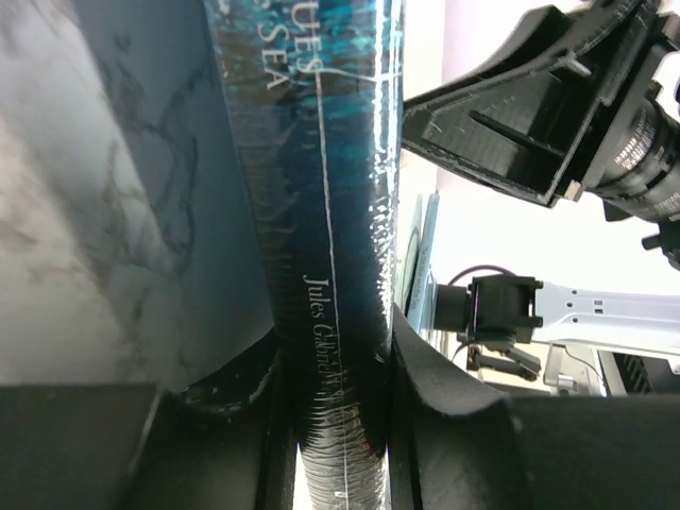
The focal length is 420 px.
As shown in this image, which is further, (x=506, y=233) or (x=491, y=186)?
(x=506, y=233)

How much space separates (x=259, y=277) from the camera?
0.14 m

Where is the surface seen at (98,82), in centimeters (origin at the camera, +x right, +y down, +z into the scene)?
(-4.4, -3.1, 7.3)

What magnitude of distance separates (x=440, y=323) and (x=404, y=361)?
45.9 centimetres

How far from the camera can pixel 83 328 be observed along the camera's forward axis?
0.07 meters

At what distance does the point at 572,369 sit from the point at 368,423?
1.09 metres

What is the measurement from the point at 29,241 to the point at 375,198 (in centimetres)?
5.5

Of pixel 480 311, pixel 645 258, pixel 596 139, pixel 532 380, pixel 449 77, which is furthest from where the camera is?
pixel 532 380

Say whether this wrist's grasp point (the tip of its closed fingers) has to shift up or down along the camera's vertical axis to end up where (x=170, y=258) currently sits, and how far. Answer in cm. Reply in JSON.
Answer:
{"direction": "up", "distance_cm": 1.8}

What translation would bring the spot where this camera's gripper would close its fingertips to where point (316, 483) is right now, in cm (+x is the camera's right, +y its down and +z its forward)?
(-0.7, 4.7, -2.9)

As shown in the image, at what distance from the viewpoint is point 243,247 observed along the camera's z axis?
0.417 ft

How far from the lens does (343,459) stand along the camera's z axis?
11.2 centimetres

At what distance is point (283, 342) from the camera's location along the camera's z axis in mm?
93

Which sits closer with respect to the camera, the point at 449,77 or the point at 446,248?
the point at 449,77

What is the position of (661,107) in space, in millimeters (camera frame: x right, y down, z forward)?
(171, -81, 223)

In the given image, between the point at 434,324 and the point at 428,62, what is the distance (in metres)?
0.32

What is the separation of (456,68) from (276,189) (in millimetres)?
700

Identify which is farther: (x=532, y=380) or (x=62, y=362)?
(x=532, y=380)

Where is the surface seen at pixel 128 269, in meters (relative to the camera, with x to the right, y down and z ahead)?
(-0.044, 0.003, 0.084)

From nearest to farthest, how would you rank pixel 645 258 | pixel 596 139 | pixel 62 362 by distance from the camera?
1. pixel 62 362
2. pixel 596 139
3. pixel 645 258

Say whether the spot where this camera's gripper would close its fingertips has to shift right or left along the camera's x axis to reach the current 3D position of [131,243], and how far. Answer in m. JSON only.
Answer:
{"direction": "left", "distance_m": 0.042}

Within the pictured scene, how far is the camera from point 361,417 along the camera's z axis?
10.4 centimetres

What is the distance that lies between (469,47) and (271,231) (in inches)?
27.60

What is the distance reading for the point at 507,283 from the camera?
50.6cm

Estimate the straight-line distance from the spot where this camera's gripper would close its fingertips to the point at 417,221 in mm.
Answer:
233

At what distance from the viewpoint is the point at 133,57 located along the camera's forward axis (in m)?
0.08

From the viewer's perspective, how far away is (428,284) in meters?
0.40
